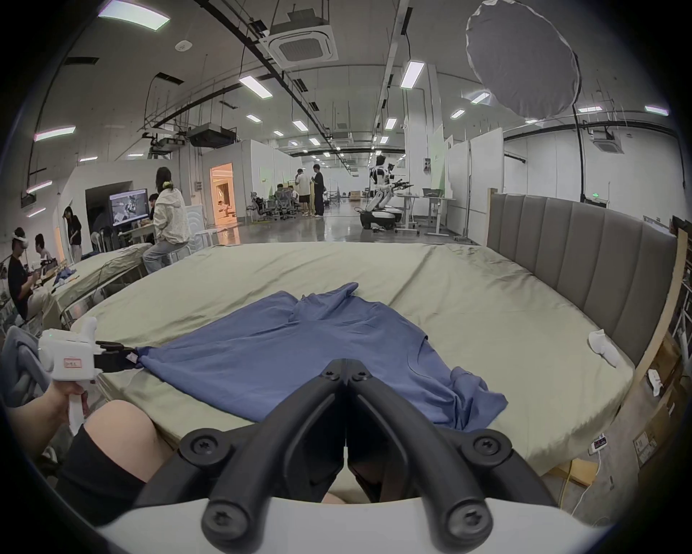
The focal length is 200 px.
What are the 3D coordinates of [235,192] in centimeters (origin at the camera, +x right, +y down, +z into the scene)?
(-409.9, -315.6, 649.5)

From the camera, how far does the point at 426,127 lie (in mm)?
4767

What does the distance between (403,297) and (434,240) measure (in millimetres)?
3225

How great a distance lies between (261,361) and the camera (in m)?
0.338

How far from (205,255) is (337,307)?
3.518 ft

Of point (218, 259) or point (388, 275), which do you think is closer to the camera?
point (388, 275)

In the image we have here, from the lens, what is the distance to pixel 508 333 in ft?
1.235

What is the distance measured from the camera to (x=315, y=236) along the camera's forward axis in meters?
3.984

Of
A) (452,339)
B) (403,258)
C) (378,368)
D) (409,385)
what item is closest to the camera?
(409,385)

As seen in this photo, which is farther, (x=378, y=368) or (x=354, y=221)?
(x=354, y=221)

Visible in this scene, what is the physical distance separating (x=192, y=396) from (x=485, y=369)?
52.2cm

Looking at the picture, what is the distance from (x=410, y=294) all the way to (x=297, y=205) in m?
6.568

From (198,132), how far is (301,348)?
762.6 cm

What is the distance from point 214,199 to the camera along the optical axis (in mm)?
6687

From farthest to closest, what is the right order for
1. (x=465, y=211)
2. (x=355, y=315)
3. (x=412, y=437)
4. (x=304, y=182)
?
(x=304, y=182) > (x=465, y=211) > (x=355, y=315) > (x=412, y=437)

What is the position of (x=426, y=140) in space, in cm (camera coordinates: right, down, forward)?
(239.0, -407.0, 492.1)

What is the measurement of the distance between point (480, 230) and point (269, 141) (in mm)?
8545

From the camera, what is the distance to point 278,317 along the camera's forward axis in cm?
47.1

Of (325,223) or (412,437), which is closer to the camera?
(412,437)

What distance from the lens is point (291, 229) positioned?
4.753 metres

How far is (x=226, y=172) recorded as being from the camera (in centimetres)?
648.9

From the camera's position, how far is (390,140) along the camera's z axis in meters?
6.997

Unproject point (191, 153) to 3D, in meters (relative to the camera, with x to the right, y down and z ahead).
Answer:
(-5.731, -4.588, 5.258)
